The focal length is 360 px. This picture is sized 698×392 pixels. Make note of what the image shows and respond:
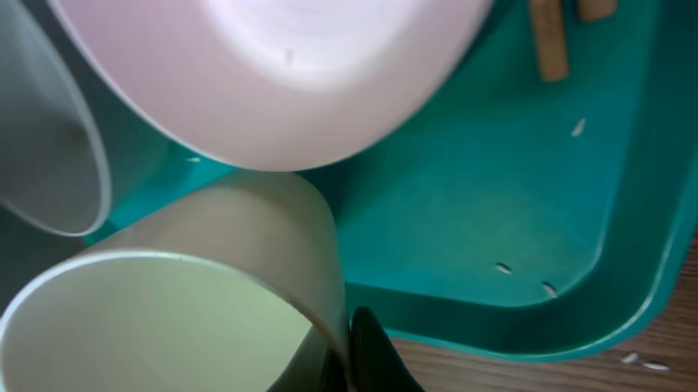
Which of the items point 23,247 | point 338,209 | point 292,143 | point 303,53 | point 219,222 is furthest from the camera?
point 23,247

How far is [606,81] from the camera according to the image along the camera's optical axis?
9.8 cm

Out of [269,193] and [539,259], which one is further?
[539,259]

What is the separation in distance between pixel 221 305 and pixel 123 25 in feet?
0.30

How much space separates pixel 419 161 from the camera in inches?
5.15

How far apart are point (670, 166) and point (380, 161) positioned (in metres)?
0.09

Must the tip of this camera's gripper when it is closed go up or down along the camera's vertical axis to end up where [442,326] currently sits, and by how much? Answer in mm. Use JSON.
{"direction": "down", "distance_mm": 22}

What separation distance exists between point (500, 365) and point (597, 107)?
125 mm

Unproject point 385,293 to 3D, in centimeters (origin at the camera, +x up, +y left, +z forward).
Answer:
(-4.6, -1.8, 16.6)

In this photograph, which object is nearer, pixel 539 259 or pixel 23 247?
pixel 539 259

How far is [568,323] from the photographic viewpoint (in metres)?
0.13

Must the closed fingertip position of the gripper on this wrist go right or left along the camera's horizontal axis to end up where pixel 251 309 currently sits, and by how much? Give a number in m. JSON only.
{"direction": "left", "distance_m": 0.032}

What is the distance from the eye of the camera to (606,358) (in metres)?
0.14

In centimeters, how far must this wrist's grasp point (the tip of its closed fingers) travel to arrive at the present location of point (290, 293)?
3.3

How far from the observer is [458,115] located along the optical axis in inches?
4.63

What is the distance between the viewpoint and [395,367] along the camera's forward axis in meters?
0.06

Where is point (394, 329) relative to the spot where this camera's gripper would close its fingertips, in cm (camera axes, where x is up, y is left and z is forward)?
(-2.5, -2.2, 6.2)

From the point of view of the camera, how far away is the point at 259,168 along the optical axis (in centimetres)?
9.5

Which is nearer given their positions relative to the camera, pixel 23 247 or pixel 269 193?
pixel 269 193

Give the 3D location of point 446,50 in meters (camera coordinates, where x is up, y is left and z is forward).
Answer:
(0.029, -0.020, 0.072)

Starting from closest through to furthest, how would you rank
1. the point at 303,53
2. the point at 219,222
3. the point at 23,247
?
the point at 219,222 < the point at 303,53 < the point at 23,247

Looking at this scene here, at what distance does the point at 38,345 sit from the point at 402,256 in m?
0.12

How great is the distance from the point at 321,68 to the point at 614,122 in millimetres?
91

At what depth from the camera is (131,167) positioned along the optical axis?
0.462ft

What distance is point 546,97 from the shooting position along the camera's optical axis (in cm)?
10.5

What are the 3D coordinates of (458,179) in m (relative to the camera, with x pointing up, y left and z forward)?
(0.006, -0.041, 0.128)

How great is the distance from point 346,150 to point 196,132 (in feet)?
0.16
